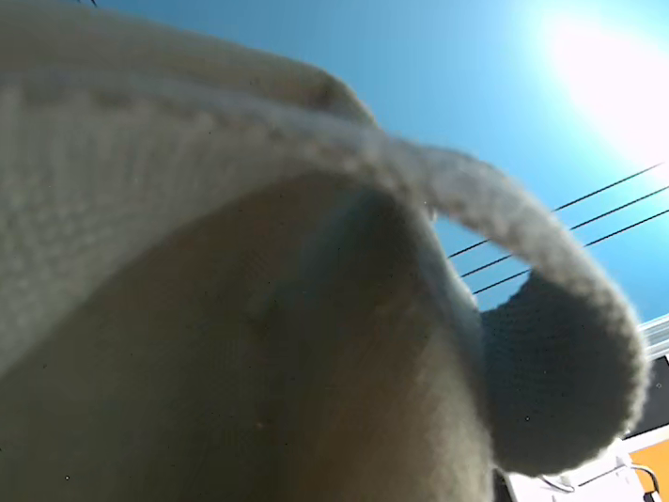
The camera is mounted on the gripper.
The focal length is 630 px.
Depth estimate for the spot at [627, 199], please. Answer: Roughly 802 millimetres
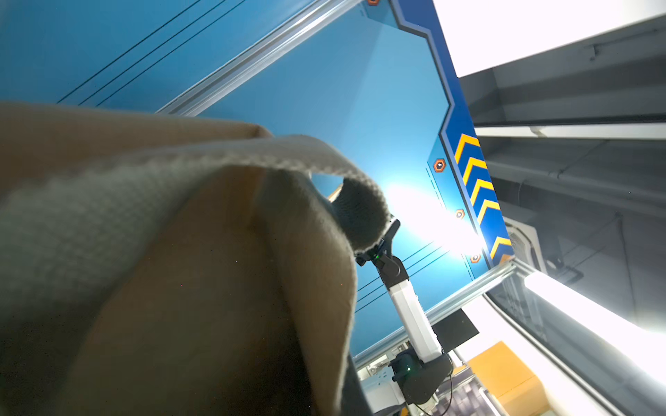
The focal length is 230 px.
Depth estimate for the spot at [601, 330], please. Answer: Roughly 616 millimetres
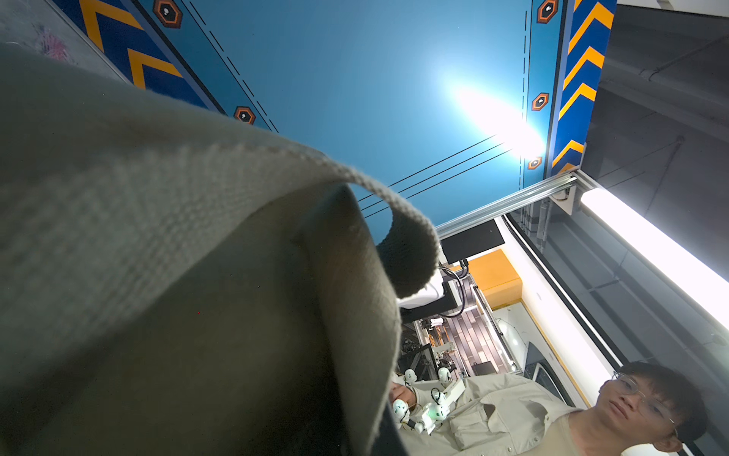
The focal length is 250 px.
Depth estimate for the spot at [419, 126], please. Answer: Roughly 656 millimetres
